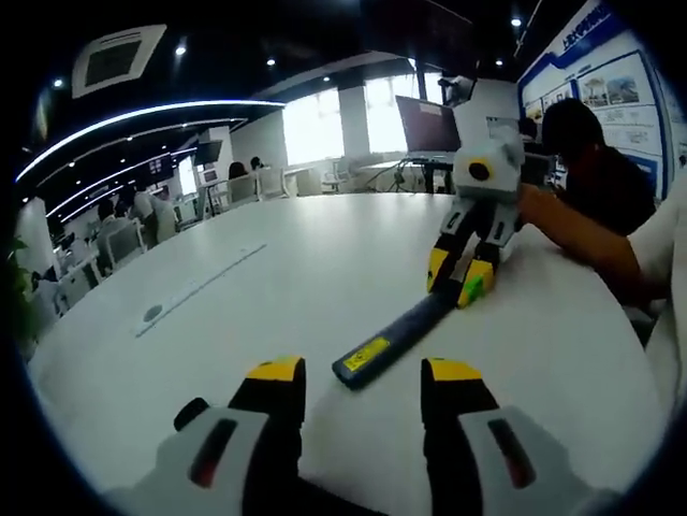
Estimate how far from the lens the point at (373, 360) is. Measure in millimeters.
The camera is 145 millimeters from the point at (373, 360).
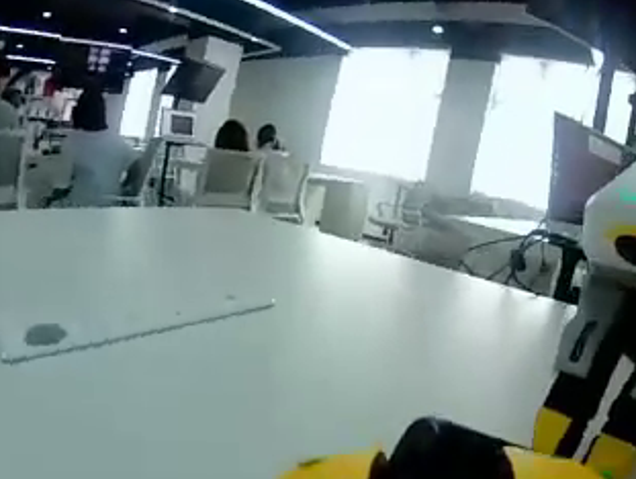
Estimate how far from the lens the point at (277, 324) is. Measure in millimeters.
The camera is 417 millimeters from the point at (277, 324).
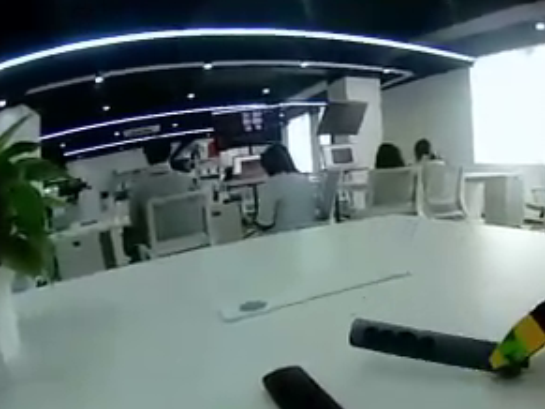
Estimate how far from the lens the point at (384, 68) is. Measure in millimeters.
The camera is 5850 millimeters from the point at (384, 68).
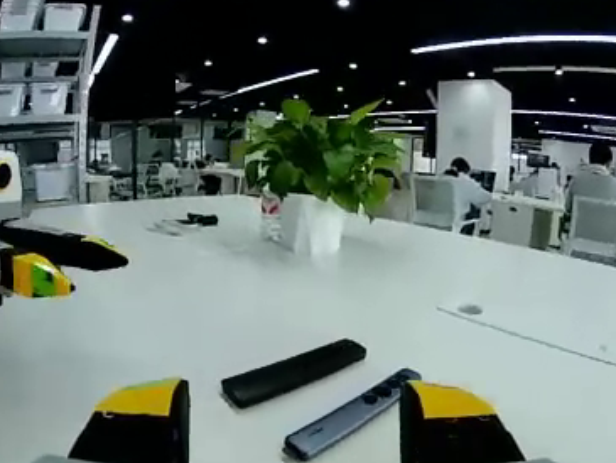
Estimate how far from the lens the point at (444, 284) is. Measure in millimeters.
The camera is 600 millimeters from the point at (444, 284).
